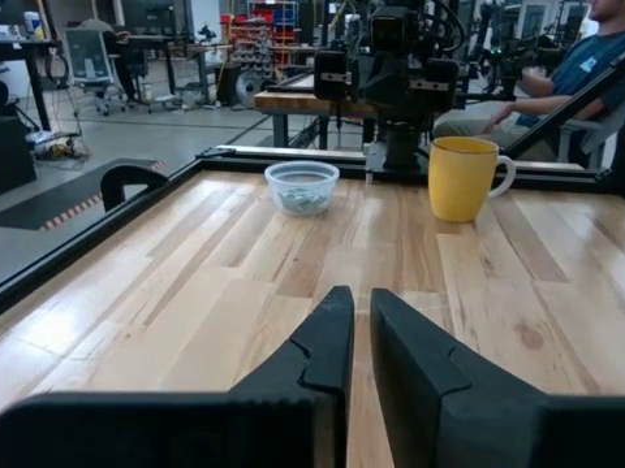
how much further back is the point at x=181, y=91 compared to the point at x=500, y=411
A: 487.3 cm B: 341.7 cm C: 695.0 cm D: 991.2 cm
A
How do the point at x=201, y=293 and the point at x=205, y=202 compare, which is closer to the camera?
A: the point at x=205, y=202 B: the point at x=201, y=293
B
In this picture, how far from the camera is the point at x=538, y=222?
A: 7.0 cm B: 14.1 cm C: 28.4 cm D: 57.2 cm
D
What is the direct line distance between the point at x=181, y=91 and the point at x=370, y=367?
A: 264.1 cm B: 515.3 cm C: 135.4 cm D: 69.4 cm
B
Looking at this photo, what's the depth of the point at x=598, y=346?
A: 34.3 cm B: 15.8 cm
A
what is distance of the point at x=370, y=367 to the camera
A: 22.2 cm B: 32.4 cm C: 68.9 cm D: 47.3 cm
B
